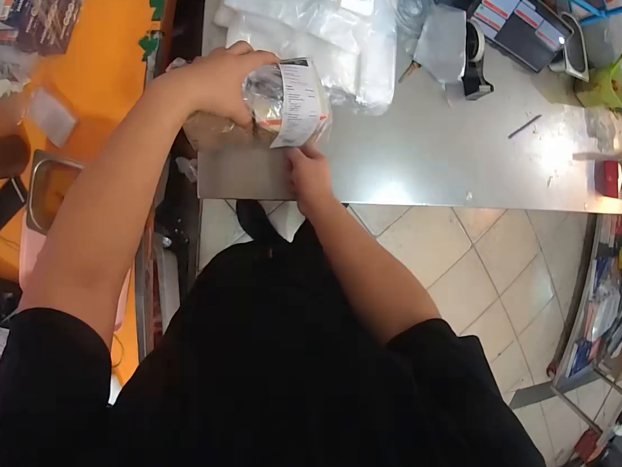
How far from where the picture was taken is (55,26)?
44.3 cm

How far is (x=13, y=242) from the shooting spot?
0.59 meters

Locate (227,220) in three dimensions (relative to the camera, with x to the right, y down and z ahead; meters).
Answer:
(-0.371, -0.055, 1.501)

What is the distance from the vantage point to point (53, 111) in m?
0.53

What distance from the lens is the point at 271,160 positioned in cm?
61.5

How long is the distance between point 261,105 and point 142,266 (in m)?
0.42

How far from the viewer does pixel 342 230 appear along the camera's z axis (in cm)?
49.9

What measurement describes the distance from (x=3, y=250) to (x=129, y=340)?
0.41 m

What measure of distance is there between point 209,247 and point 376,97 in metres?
1.10

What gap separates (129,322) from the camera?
0.64m

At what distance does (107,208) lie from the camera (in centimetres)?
27.8

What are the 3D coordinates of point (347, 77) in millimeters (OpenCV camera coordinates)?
(73, -275, 567)

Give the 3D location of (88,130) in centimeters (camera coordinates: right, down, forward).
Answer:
(-43.5, -20.1, 55.2)

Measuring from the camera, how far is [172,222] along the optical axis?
4.536 feet

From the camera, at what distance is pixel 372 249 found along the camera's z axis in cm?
48.8
